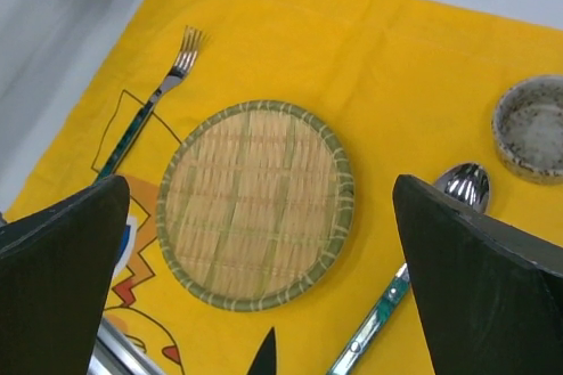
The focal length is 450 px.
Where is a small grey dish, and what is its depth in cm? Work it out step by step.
Position in the image: (553, 124)
Edge pixels: (555, 75), (555, 182)
Apparent size = 182 - 75 = 107 px
True size: about 7.4 cm
Depth = focal length * true size / apparent size = 450 * 7.4 / 107 = 31.1 cm
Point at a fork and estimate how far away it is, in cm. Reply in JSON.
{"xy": [184, 64], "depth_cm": 48.6}
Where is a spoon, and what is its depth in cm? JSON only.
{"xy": [465, 181], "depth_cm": 31.1}
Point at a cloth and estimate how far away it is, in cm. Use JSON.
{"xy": [406, 75], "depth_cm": 38.6}
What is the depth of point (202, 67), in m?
0.474
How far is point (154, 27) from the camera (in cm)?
52.5
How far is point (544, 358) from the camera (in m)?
0.072
